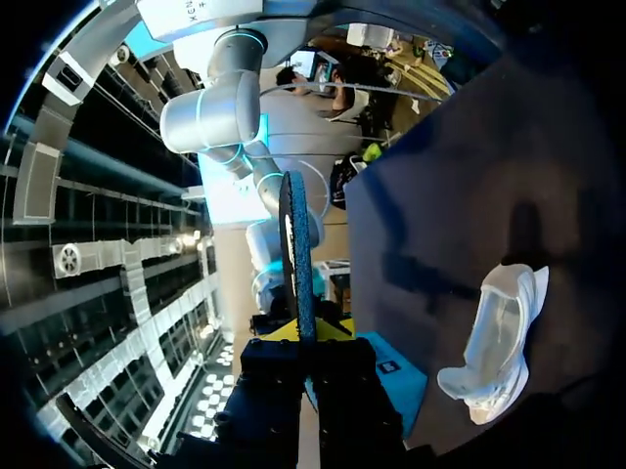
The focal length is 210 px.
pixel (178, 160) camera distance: 5.9 m
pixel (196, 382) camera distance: 4.7 m
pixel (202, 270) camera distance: 7.0 m
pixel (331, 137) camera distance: 2.0 m
